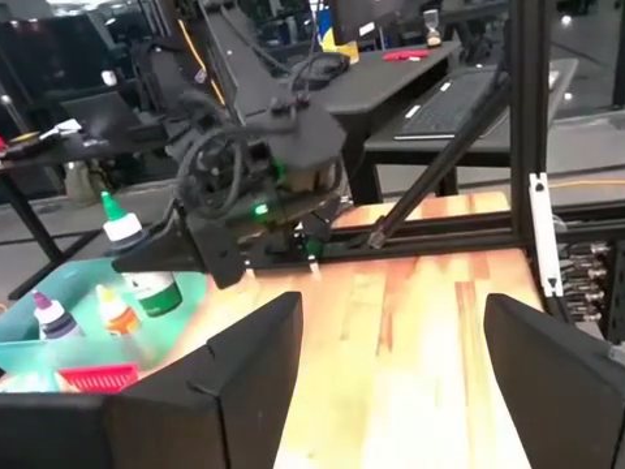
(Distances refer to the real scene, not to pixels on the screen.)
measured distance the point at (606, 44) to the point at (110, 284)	361.9 cm.
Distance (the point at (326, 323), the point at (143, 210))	310.8 cm.
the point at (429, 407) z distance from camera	39.8 cm.
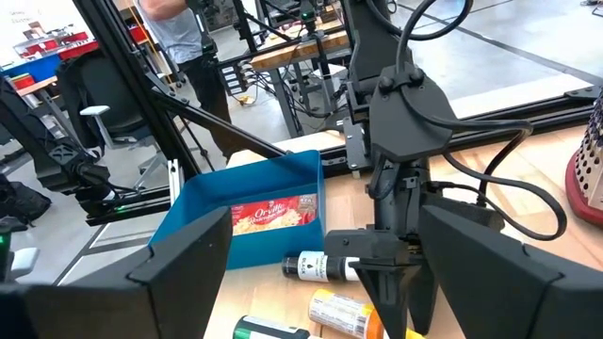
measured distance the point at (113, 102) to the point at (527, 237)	268.0 cm.
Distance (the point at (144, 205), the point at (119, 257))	166.0 cm.
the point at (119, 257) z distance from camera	198.1 cm.
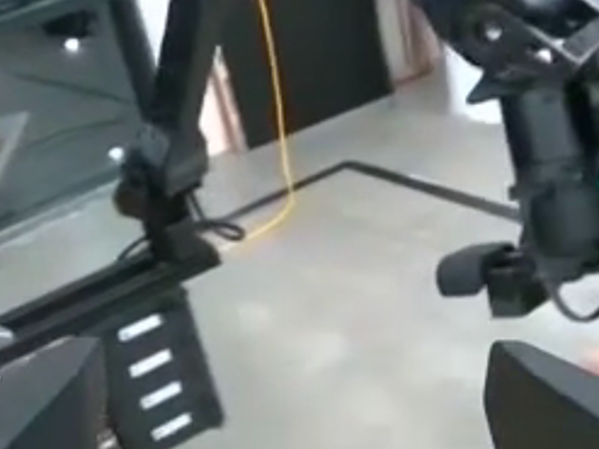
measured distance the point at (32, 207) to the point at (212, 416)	313.7 cm.
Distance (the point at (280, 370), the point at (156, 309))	133.4 cm.
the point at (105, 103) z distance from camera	381.2 cm.
